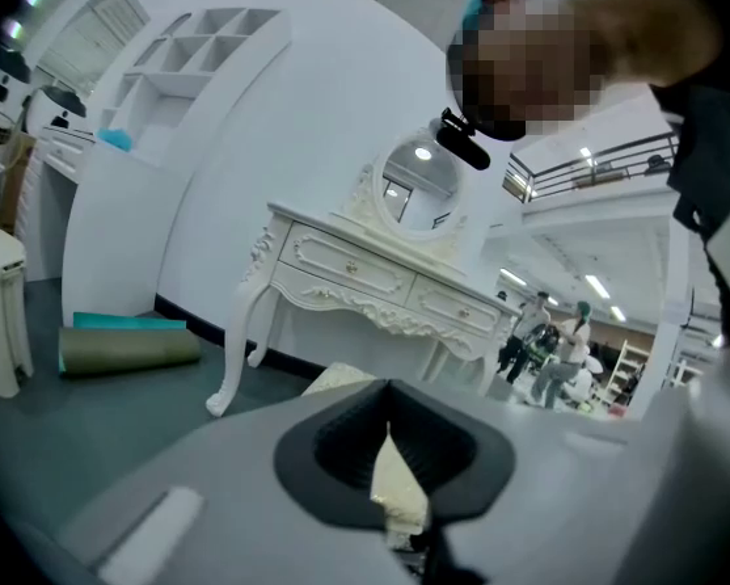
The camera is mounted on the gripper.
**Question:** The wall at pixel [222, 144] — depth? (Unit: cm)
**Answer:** 76.3 centimetres from the camera.

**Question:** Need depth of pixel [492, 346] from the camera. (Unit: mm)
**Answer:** The camera is 674 millimetres from pixel [492, 346].

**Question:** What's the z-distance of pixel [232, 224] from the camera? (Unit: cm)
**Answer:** Roughly 85.6 centimetres.

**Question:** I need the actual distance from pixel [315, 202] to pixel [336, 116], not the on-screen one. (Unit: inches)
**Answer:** Just about 19.6 inches.

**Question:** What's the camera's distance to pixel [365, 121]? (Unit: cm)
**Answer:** The depth is 83.6 centimetres.

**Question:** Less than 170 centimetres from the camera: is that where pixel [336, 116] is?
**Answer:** yes

